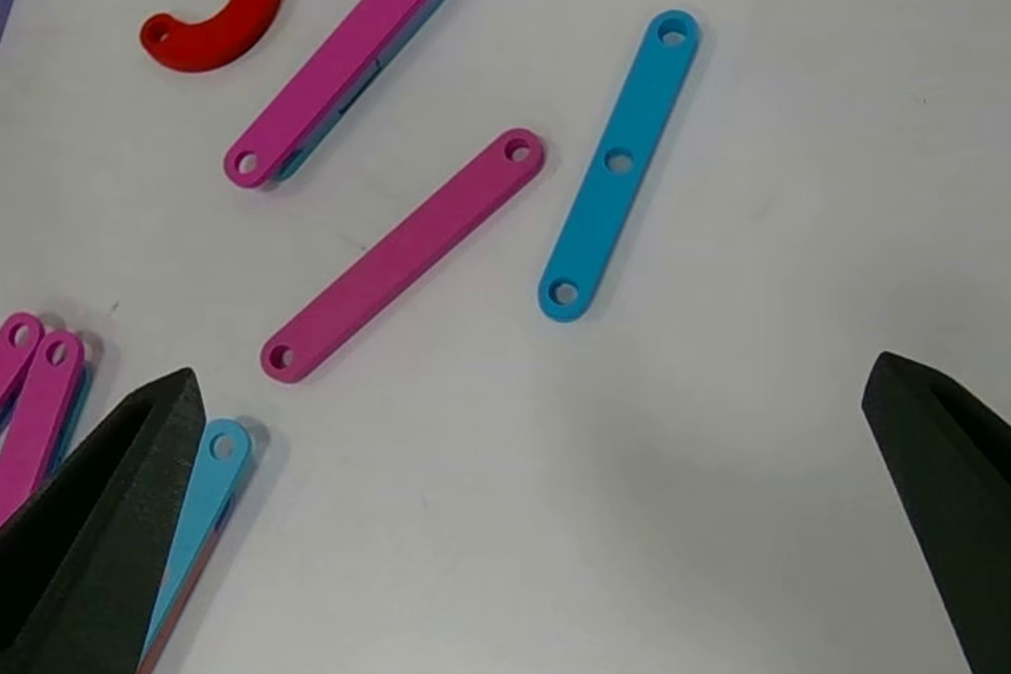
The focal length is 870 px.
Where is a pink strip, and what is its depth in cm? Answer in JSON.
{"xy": [506, 165], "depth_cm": 30.6}
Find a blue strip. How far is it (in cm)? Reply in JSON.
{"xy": [659, 69], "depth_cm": 30.0}
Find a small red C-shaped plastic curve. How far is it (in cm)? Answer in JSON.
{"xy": [186, 45], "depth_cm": 35.1}
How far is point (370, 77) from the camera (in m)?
0.33
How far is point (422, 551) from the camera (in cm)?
29.3
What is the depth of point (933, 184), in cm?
27.8
